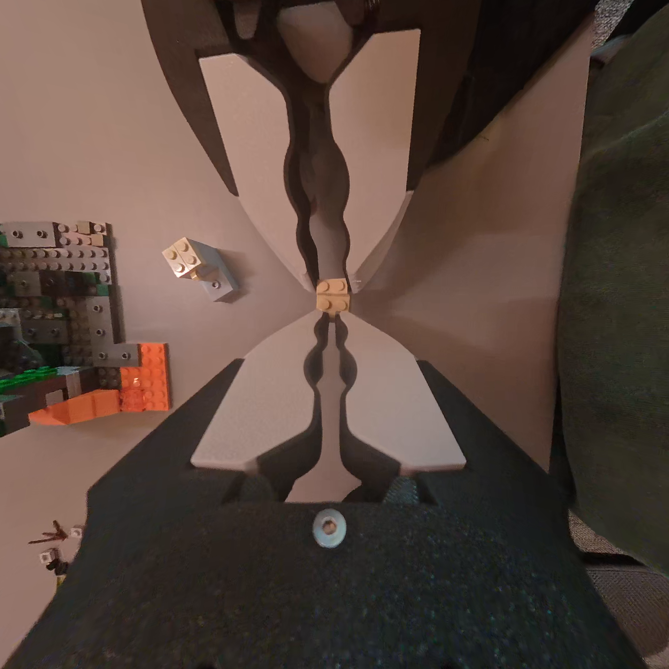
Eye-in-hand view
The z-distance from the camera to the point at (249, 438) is seven centimetres.
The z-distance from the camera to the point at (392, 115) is nine centimetres.
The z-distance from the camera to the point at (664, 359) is thirteen centimetres.
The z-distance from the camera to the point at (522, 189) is eighteen centimetres.
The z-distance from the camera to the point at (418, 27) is eight centimetres.
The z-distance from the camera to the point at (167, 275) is nineteen centimetres.
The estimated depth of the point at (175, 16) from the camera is eight centimetres.
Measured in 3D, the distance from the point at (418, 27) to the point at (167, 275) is eighteen centimetres.
